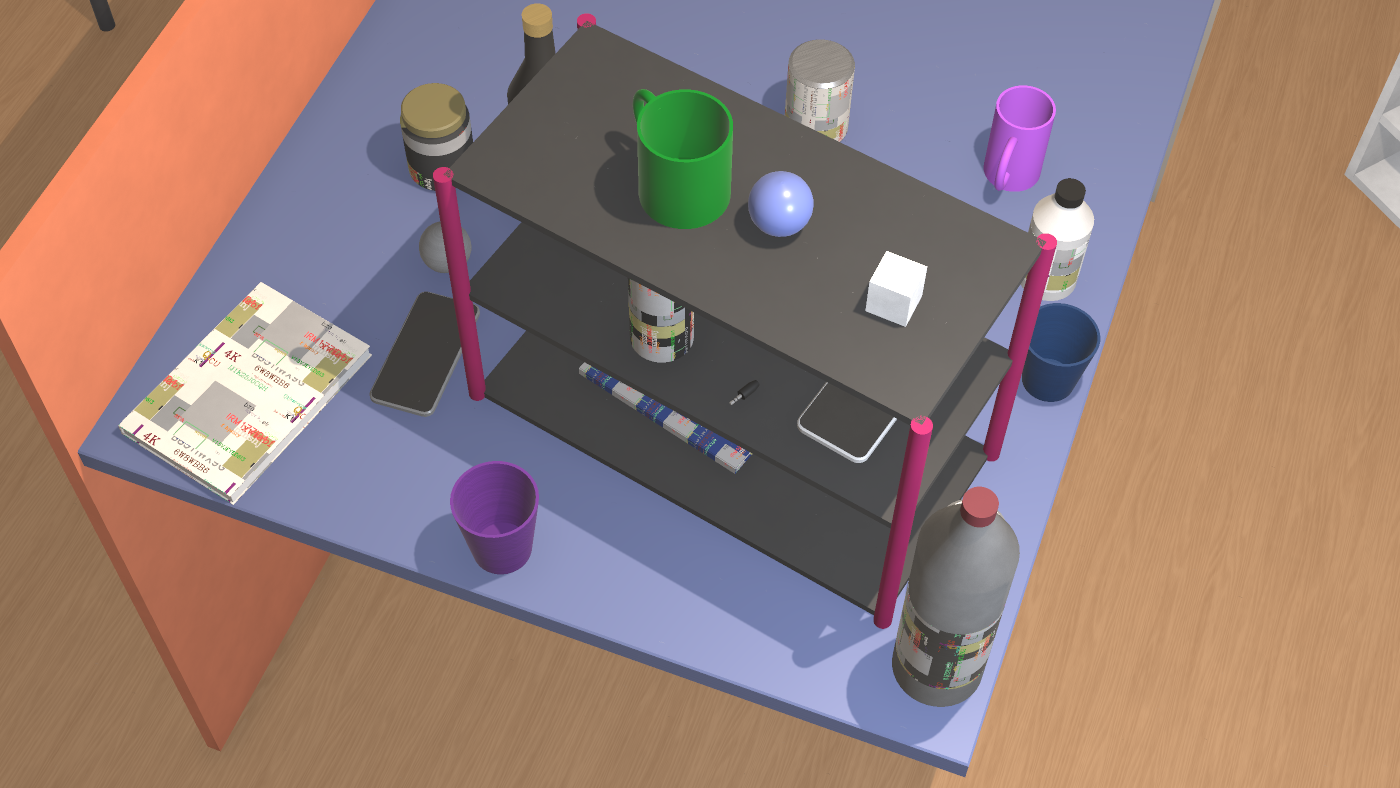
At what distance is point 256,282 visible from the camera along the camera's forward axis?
2.07 metres

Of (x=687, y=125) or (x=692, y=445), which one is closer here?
(x=687, y=125)

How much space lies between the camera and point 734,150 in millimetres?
1718

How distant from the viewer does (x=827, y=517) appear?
6.257 feet

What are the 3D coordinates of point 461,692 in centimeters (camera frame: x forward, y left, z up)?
(263.3, 33.0, -41.3)

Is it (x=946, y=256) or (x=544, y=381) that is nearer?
(x=946, y=256)

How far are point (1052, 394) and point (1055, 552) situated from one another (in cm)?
83.0

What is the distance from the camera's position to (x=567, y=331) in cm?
181.8

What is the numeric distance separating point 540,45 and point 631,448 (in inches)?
16.41

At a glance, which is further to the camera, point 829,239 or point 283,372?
point 283,372

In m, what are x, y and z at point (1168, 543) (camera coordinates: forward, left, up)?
(2.774, -0.683, -0.218)

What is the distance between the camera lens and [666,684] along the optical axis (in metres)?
2.64

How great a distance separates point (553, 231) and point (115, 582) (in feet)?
4.38

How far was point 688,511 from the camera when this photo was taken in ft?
6.30

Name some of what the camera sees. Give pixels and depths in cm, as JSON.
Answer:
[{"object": "plug", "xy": [746, 391], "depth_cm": 177.0}, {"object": "cup", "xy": [496, 512], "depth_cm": 189.2}]

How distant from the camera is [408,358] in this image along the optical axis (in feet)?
6.59

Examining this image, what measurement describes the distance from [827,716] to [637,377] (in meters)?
0.37

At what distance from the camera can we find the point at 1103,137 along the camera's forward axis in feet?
7.22
